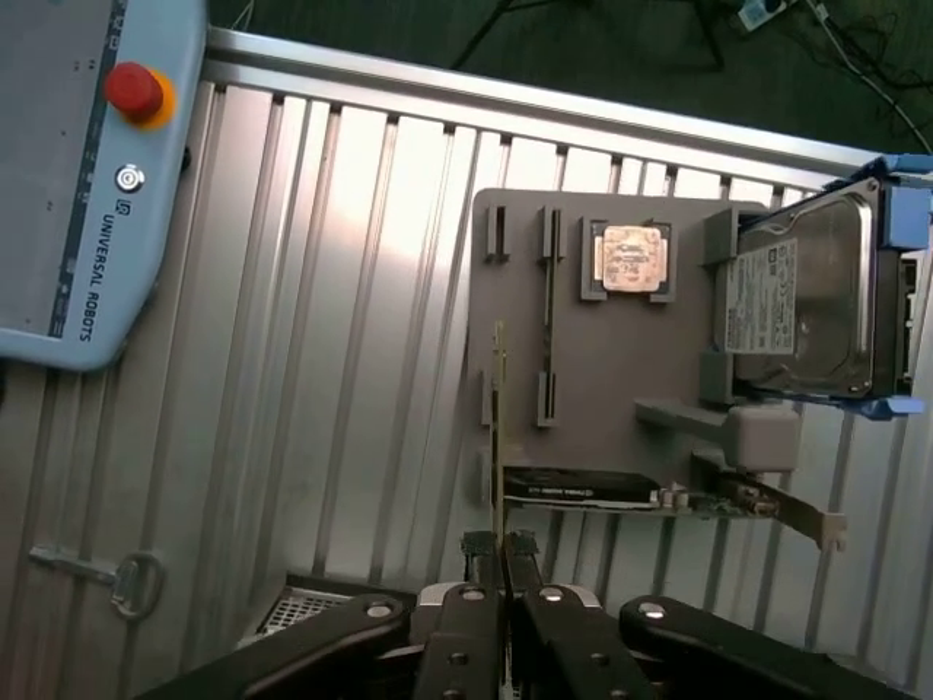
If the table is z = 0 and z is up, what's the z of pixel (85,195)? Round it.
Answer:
Its height is 4 centimetres.
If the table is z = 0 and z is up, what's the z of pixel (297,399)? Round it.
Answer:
Its height is 0 centimetres.
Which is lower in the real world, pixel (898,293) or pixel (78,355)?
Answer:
It's pixel (78,355).
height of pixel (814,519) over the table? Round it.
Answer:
Its height is 12 centimetres.
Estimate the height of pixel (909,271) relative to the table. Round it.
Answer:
Its height is 15 centimetres.
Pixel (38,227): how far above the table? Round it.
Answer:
It's 4 centimetres up.
